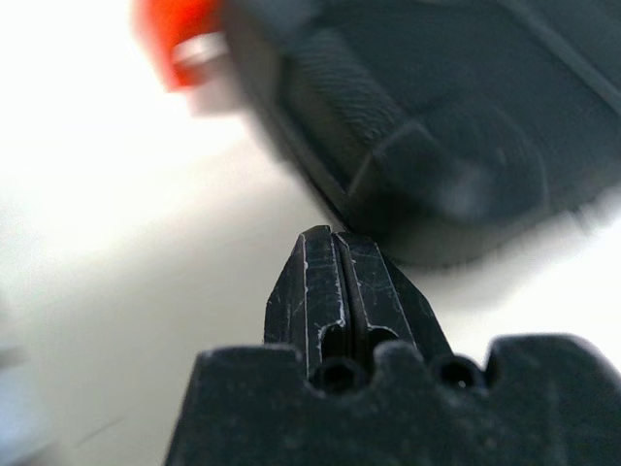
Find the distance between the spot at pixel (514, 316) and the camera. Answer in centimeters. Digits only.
12.4
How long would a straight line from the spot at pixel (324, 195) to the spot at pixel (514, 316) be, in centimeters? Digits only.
7.4
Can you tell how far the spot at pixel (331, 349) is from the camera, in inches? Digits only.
2.5
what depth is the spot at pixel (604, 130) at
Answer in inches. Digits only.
3.7
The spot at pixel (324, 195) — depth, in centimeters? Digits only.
11.3
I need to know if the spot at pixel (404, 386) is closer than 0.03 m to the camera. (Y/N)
N
